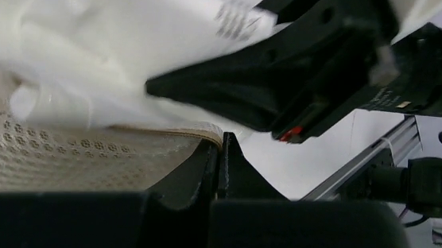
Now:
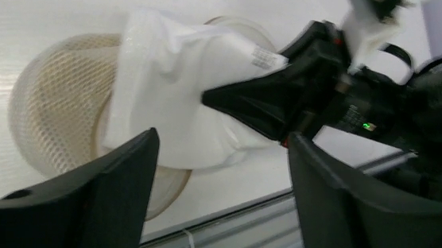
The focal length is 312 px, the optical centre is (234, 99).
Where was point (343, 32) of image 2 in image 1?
moved
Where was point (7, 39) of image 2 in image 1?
out of view
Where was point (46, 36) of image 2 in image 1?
out of view
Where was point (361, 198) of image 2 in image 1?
on the gripper
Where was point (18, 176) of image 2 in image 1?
out of view
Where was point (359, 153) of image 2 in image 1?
[339, 157]
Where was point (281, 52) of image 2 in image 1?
moved
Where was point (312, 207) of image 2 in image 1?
on the gripper
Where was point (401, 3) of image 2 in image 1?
moved
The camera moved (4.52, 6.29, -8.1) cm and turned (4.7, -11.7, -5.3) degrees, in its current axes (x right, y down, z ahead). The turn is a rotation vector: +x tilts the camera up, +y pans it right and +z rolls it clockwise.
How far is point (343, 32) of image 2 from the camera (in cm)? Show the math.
In image 1: it moved, so can't triangulate
Depth ≈ 25.3 cm
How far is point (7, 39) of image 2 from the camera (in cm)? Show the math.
In image 1: out of view, so can't triangulate
Depth ≈ 30.4 cm
